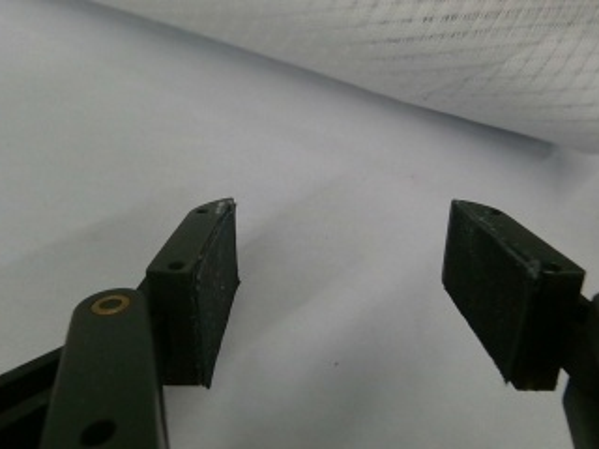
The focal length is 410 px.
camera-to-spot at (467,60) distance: 14.5 centimeters.
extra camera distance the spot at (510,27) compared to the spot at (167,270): 7.3 centimeters.
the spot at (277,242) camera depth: 13.3 centimeters.
